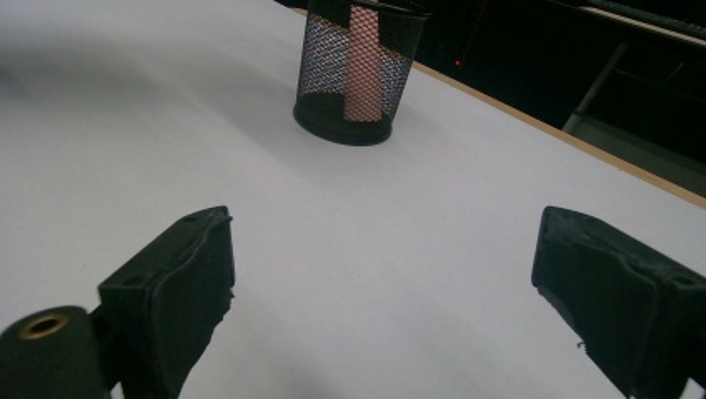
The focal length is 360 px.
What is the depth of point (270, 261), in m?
0.171
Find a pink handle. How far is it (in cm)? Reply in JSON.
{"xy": [363, 62], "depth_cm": 23.8}
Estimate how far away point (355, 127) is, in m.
0.268
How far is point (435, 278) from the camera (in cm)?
18.5
